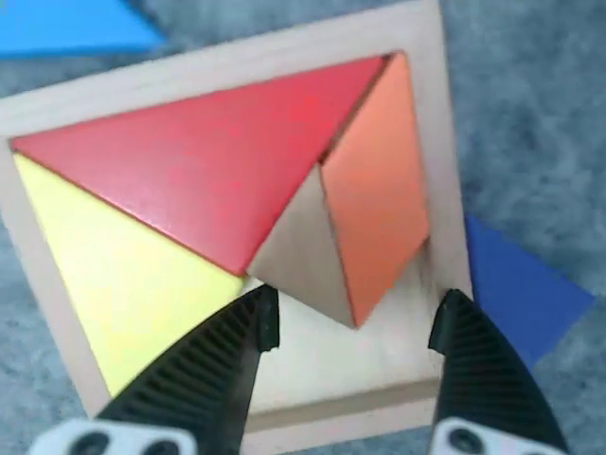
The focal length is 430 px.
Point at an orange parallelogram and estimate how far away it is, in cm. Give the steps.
Pixel: (375, 200)
Opposite edges: (325, 198), (424, 183)
Size in the image = √((424 − 325)² + (198 − 183)²) = 100 px
Actual size ≈ 2.8 cm
Depth = focal length × actual size ÷ size in the image = 430 × 2.8 ÷ 100 = 12.0 cm
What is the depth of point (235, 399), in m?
0.09
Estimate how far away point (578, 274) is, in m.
0.13
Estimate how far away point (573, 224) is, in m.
0.13
